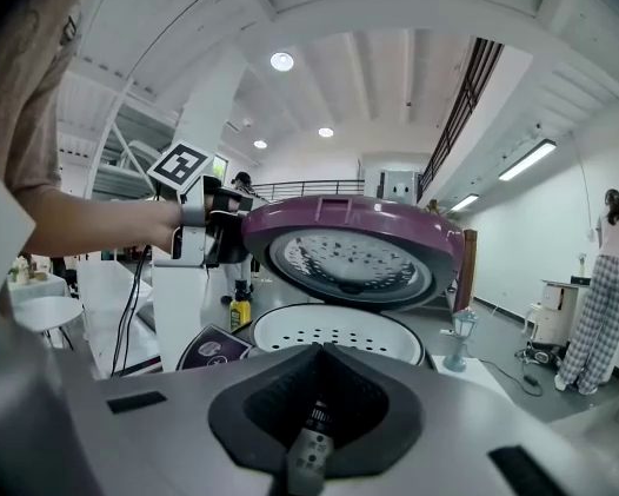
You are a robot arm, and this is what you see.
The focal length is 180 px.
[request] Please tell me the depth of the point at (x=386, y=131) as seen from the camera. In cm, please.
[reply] About 604.1 cm.
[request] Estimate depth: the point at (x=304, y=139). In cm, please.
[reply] It's about 738.2 cm away.
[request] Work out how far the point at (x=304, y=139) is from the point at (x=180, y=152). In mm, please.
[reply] Looks like 8620 mm.
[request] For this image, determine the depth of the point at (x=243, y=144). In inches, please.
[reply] Its depth is about 285.3 in.
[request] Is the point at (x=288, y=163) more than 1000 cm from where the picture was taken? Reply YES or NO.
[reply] NO
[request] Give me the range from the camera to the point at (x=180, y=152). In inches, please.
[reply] Close to 7.5 in.
